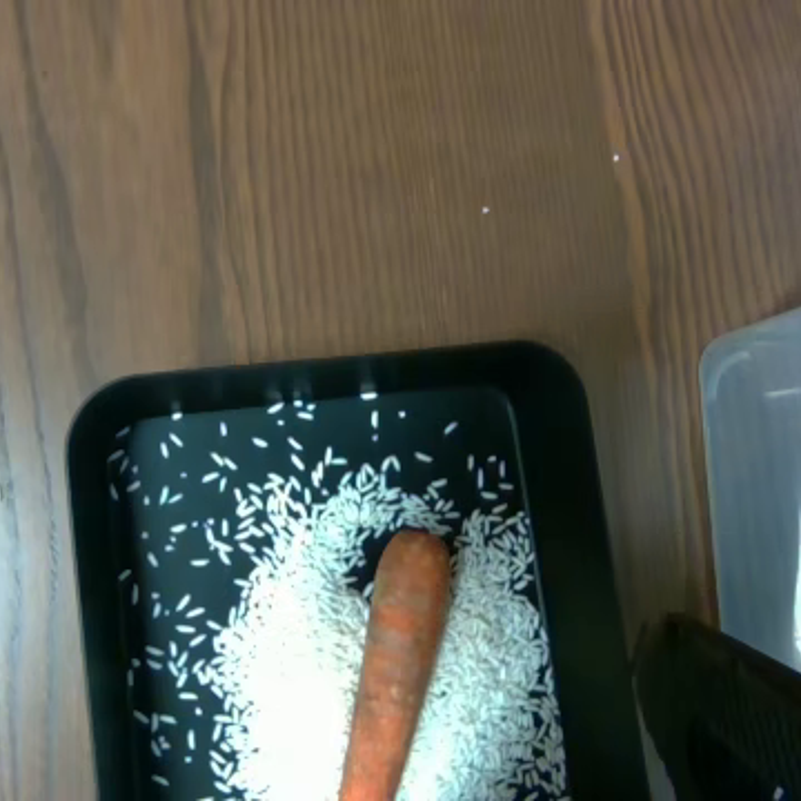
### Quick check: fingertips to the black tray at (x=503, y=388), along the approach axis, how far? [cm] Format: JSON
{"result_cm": 20.1}

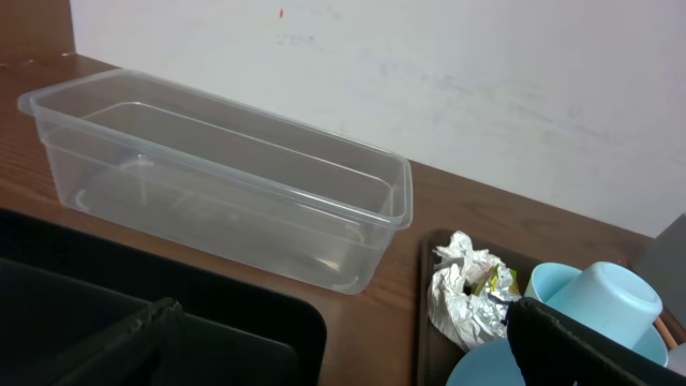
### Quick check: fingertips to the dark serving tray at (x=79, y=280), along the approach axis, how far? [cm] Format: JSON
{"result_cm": 13.1}

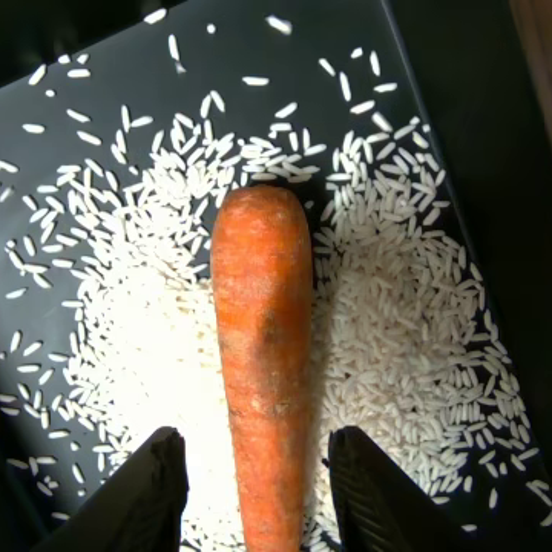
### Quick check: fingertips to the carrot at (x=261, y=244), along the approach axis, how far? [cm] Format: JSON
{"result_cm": 4.3}

